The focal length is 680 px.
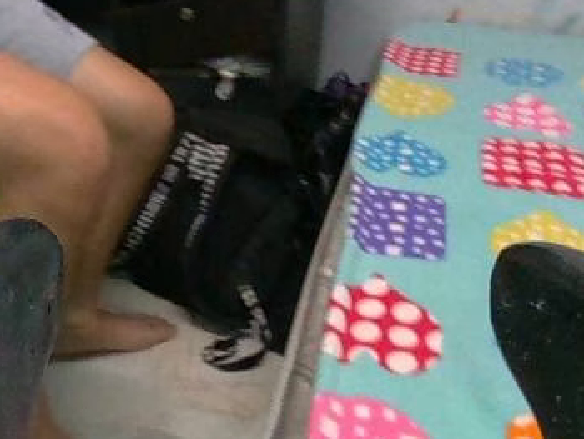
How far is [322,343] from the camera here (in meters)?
0.596

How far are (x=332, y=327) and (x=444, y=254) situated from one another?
0.183 meters

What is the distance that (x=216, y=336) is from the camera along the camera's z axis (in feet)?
3.923

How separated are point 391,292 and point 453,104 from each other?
47.9cm

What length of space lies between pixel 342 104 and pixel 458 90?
0.618 feet

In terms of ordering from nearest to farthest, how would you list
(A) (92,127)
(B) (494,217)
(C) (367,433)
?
1. (C) (367,433)
2. (A) (92,127)
3. (B) (494,217)

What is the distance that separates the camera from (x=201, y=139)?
1.167 m

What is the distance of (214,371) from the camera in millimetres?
1126

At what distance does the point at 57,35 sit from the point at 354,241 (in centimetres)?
45.0

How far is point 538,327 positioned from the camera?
9.3cm

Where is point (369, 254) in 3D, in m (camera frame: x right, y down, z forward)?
(0.081, 0.037, 0.724)

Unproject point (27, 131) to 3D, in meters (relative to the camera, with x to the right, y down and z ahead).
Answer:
(-0.254, -0.085, 0.632)

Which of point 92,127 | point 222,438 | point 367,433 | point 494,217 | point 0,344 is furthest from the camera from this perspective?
point 222,438

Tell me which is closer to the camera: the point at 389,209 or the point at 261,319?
the point at 389,209

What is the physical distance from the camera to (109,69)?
0.844 metres

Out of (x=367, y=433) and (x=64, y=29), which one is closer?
(x=367, y=433)

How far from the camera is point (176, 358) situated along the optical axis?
114.9 cm

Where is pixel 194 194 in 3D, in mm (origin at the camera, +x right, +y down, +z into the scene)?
(-171, -43, 1173)

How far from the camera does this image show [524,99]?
1.089 metres

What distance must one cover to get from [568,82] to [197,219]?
0.658m

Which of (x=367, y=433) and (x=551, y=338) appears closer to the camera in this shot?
(x=551, y=338)

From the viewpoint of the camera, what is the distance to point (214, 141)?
1.161m

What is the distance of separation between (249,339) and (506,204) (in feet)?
1.730
